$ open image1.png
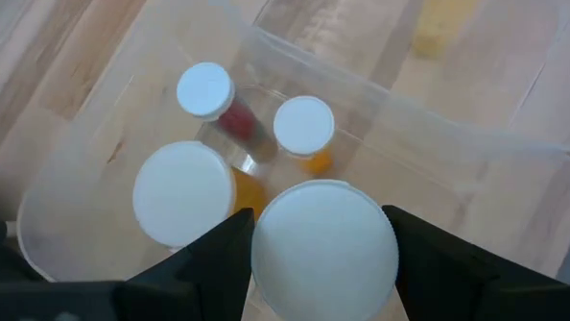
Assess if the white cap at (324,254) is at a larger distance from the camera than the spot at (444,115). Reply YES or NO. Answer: NO
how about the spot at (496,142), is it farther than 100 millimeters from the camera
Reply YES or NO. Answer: YES
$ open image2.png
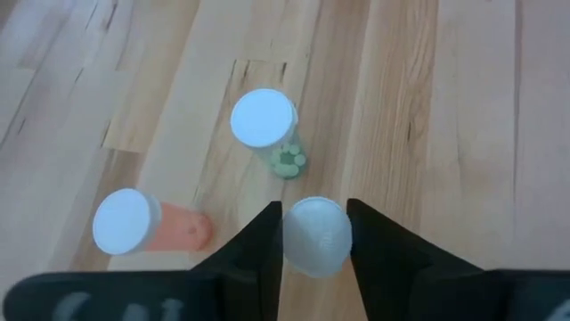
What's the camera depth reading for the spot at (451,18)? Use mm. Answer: 183 millimeters
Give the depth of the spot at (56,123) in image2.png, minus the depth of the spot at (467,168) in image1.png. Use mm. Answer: 37 millimeters
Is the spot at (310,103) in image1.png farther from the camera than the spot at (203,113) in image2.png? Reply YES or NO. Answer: NO
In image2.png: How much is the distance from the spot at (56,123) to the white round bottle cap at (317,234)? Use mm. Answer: 230 millimeters
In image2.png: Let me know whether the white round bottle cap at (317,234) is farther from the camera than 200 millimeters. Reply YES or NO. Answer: NO
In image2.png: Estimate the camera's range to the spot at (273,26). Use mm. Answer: 208 millimeters
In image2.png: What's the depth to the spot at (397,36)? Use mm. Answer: 186 millimeters
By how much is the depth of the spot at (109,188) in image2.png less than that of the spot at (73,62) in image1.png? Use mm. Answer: 50 millimeters
